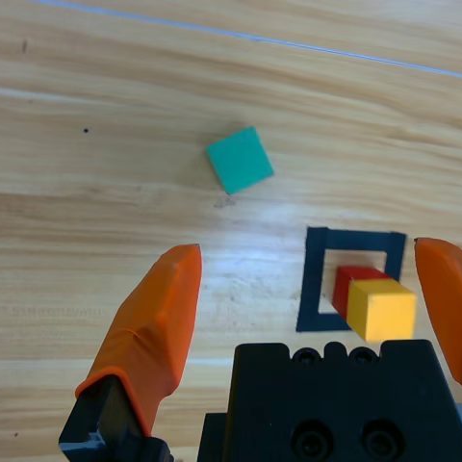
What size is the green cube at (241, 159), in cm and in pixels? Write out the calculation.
Physical size ≈ 4.0 cm
Opposite edges: (215, 172), (263, 149)
Size in pixels = √((263 − 215)² + (172 − 149)²) = 53 px
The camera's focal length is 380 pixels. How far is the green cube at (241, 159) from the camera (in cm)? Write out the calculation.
Depth = focal length × physical size / size in pixels = 380 × 4.0 / 53 = 28.7 cm
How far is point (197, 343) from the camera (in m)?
0.346
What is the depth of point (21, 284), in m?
0.305
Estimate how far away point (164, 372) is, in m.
0.105
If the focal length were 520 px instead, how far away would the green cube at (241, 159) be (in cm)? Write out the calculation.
Depth = focal length × physical size / size in pixels = 520 × 4.0 / 53 = 39.2 cm
